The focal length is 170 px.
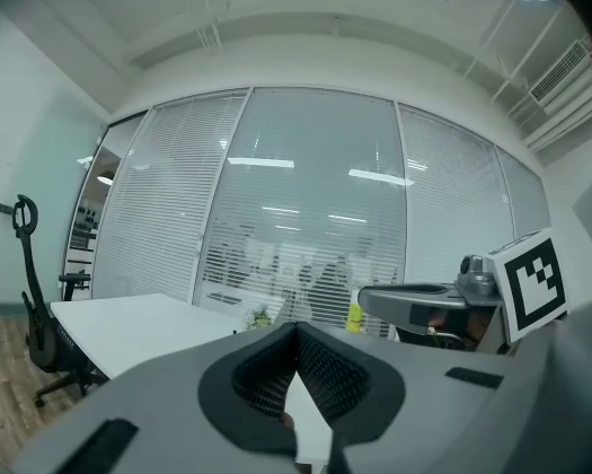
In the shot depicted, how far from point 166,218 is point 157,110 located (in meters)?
1.282

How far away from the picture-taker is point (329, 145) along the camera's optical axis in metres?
0.946

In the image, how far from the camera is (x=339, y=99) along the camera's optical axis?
102.9 cm

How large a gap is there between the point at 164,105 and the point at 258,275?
6.063 ft

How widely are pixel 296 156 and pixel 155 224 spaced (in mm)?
982

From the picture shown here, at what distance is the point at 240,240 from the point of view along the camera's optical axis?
851 mm

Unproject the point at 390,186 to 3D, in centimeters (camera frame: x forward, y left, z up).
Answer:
(87.9, -53.5, 28.5)

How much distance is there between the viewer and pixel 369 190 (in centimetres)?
87.9

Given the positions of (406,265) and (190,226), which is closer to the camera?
(406,265)

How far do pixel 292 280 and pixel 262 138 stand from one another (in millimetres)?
873

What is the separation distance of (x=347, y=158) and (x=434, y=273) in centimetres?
80.9

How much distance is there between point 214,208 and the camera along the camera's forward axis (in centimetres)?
88.8

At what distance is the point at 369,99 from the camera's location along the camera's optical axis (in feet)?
3.359

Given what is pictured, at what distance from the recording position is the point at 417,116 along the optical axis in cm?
99.0

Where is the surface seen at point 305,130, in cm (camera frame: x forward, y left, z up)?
(97.6, -6.1, 67.3)

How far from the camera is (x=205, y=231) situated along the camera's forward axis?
856 mm

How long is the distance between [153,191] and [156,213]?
0.187 meters

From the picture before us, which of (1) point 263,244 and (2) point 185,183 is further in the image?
(2) point 185,183

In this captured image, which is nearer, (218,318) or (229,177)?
(218,318)

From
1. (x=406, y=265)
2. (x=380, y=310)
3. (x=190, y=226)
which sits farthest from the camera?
(x=190, y=226)

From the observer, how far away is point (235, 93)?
3.581 feet

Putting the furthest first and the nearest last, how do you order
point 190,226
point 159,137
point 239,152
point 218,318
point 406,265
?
point 159,137, point 239,152, point 190,226, point 406,265, point 218,318

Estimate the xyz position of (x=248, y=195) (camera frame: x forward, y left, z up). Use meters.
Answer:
(0.899, 0.258, 0.228)
